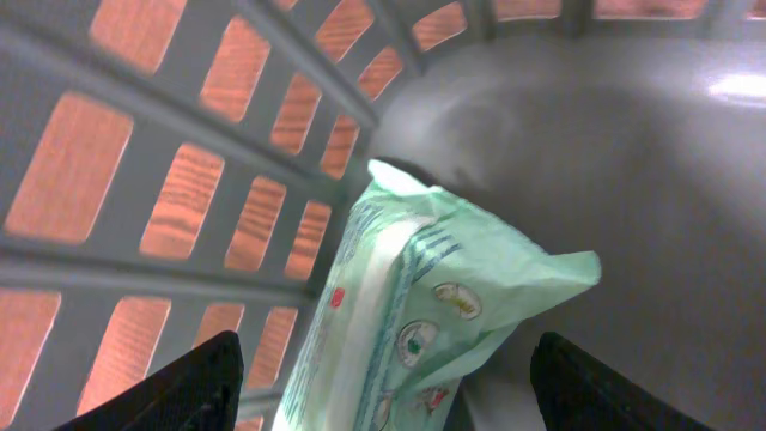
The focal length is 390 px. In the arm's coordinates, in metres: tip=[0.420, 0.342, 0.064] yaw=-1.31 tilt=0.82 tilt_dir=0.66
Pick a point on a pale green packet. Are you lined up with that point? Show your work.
Pale green packet: at (443, 277)
Where the gripper would land if lowered vertically: (381, 353)
Gap right in the image ≈ 0.017 m
Gap up in the image ≈ 0.017 m
Image right, in the arm's axes = (cos(yaw), sin(yaw)) = (cos(-1.31), sin(-1.31)) = (0.258, -0.966)
Image up, in the arm's axes = (-sin(yaw), cos(yaw)) = (0.966, 0.258)
Move = gap right * image right + gap up * image up = 0.017 * (0.258, -0.966) + 0.017 * (0.966, 0.258) = (0.021, -0.012) m
New position = tip + move = (0.420, 0.342) + (0.021, -0.012) = (0.441, 0.330) m
Distance to move = sqrt(0.021^2 + (-0.012)^2) = 0.024 m
Lined up (within 0.02 m)? 0.024 >= 0.02, so no
